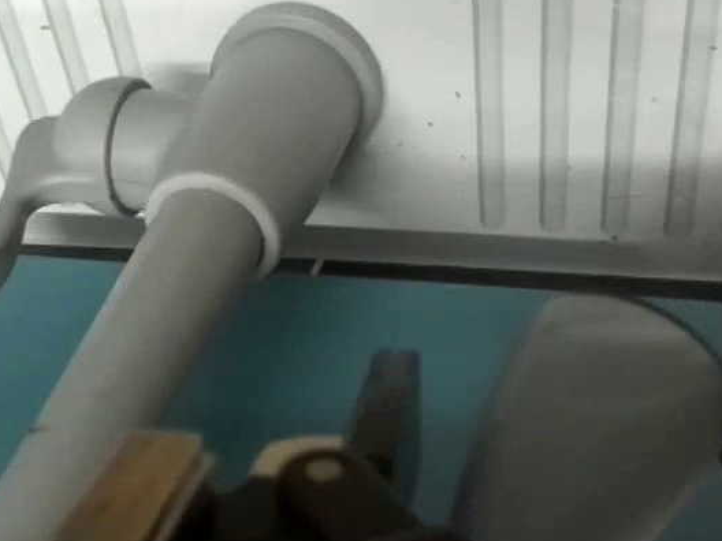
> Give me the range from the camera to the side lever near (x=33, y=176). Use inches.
That's 10.5 inches.
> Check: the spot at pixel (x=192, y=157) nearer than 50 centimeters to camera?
Yep.
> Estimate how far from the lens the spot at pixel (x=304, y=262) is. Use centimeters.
Its depth is about 34.0 centimeters.
